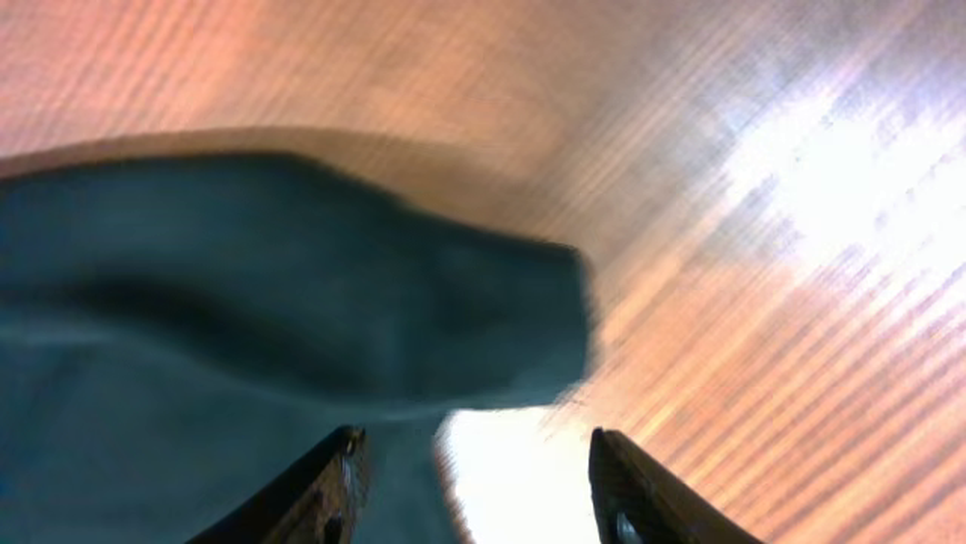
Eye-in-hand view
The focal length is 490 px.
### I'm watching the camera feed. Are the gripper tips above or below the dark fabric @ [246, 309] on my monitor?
below

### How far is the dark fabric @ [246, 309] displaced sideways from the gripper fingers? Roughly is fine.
64 mm to the left

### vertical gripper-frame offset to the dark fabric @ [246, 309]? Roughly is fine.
5 mm up

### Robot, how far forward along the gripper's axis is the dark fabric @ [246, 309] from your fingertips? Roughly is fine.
approximately 46 mm

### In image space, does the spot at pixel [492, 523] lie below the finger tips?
yes

